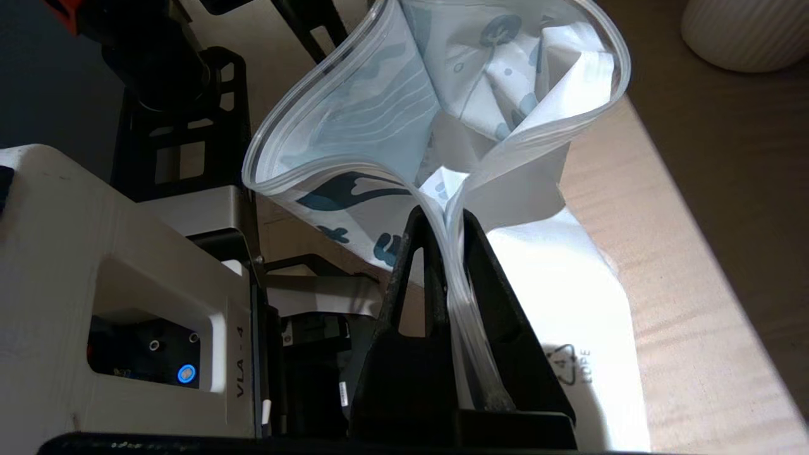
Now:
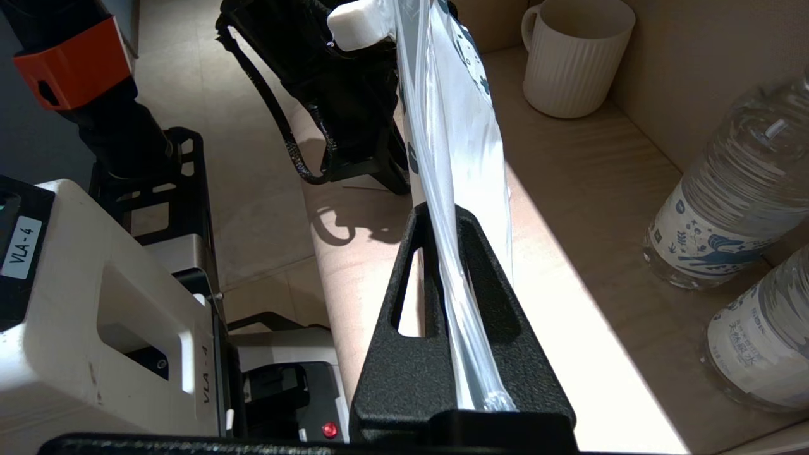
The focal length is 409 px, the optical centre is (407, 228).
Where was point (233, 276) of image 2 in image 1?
[279, 207]
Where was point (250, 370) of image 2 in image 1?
[292, 315]
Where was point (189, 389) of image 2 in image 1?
[219, 386]
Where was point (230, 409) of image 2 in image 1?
[267, 399]
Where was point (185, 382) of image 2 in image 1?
[215, 377]
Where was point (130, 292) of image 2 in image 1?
[143, 283]
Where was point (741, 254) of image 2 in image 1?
out of view
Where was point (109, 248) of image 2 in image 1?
[108, 233]
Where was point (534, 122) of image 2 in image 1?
[689, 77]
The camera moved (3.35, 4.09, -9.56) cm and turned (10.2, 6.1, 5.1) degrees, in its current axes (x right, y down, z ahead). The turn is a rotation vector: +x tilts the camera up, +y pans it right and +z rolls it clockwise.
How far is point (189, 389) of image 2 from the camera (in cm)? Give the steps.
In image 1: (219, 386)
Lens distortion: small
Without the rotation = (219, 386) rotated by (-10.2, -6.1, -5.1) degrees = (162, 511)
Parallax in y = 511 − 389 = 122 px
Pixels from centre = 511 − 228 = 283 px
Depth = (focal length × move down − pixels from centre × move ahead) / parallax = (409 × 4.09 − 283 × (-9.56)) / 122 = (1672.81 − (-2705.48)) / 122 = 4378.29 / 122 = 35.9 cm
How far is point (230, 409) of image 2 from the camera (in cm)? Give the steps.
In image 1: (267, 399)
Lens distortion: small
Without the rotation = (267, 399) rotated by (-10.2, -6.1, -5.1) degrees = (220, 519)
Parallax in y = 519 − 409 = 110 px
Pixels from centre = 519 − 228 = 291 px
Depth = (focal length × move down − pixels from centre × move ahead) / parallax = (409 × 4.09 − 291 × (-9.56)) / 110 = (1672.81 − (-2781.96)) / 110 = 4454.77 / 110 = 40.5 cm
